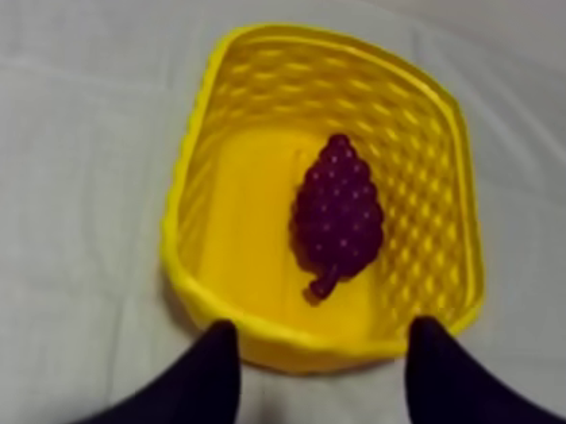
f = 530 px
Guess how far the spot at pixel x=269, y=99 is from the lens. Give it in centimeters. That's 39.6 centimeters.
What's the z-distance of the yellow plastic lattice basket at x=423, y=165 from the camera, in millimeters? The camera is 373 millimeters from the yellow plastic lattice basket at x=423, y=165.
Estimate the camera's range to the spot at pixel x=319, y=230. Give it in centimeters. It's about 35.6 centimeters away.
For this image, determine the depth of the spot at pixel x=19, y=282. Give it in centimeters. Its depth is about 31.7 centimeters.
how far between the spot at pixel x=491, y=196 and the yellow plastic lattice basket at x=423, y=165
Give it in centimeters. Around 12.9 centimeters.
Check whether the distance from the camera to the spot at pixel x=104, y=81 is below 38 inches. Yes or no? yes
